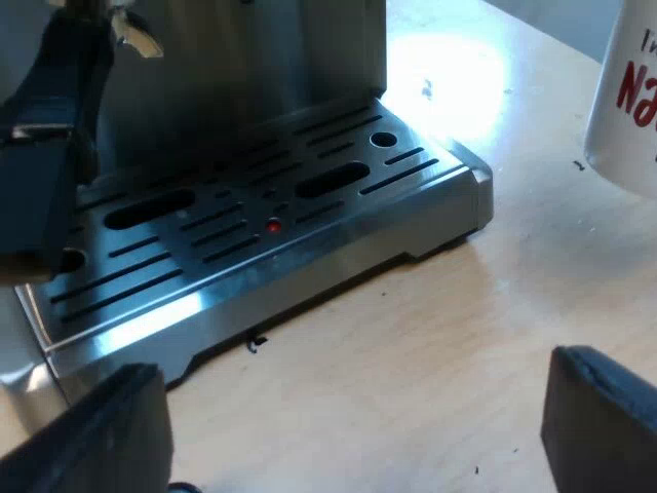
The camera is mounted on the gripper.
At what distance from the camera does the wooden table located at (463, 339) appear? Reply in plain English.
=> Around 390 mm.
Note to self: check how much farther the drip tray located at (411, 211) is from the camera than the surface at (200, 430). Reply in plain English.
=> 54 mm behind.
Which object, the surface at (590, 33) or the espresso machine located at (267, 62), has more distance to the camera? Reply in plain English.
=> The farther one is the surface at (590, 33).
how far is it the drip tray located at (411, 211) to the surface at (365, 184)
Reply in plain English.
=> Just about 34 mm.
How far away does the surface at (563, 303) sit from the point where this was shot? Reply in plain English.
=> Depth: 414 mm.
